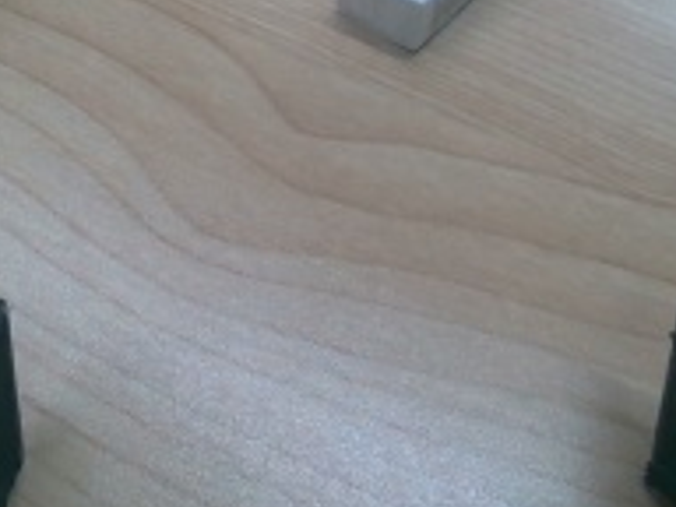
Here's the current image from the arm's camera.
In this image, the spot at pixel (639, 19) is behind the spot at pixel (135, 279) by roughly 1.4 inches.
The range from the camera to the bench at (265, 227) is 4.6 inches.
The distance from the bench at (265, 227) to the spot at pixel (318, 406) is 1.2 inches.
